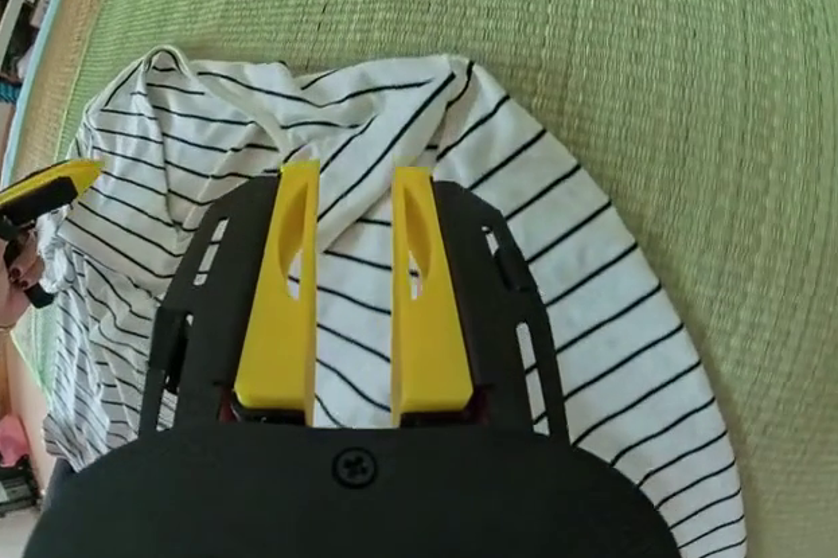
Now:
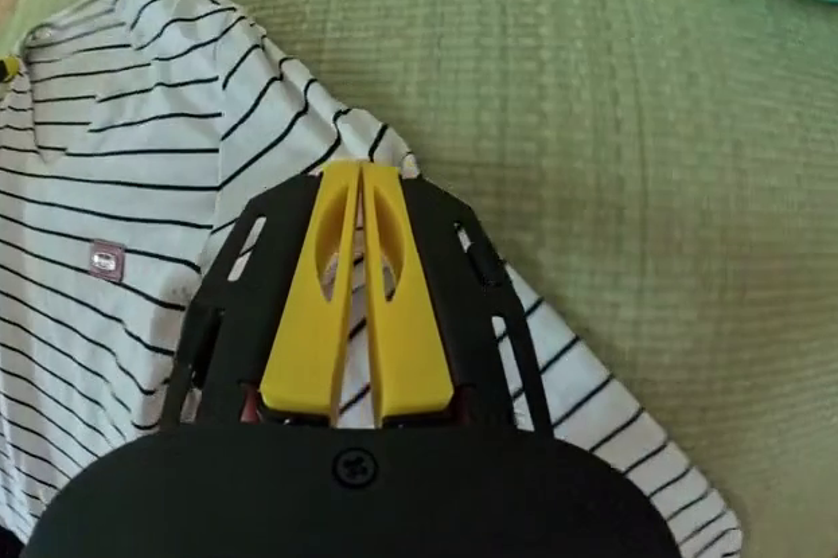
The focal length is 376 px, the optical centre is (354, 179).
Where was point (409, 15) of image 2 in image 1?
[662, 93]
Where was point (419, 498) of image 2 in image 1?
on the gripper
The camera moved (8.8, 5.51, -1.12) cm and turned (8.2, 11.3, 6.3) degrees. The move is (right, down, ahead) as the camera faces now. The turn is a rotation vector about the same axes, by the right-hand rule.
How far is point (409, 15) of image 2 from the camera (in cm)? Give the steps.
Same point in image 1: (662, 93)
Lens distortion: too large to triangulate
Estimated depth ≈ 19.4 cm
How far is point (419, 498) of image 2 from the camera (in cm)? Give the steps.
Same point in image 1: it moves with the camera, so can't triangulate
Estimated depth ≈ 4.1 cm
